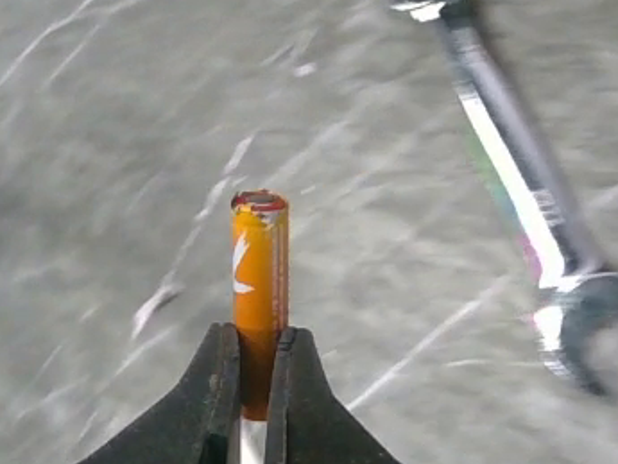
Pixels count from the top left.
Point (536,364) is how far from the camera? The estimated depth of point (536,364) from the camera is 29.8 centimetres.
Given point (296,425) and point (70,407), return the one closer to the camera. When point (296,425) and point (70,407) are compared by distance to the camera, the closer is point (296,425).
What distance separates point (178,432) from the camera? Looking through the camera, point (178,432) is about 8.9 centimetres away.
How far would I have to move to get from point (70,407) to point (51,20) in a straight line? Point (70,407) and point (51,20) sit about 22.6 centimetres from each other.
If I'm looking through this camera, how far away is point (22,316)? From the viewpoint of this photo, point (22,316) is 40.8 centimetres away.
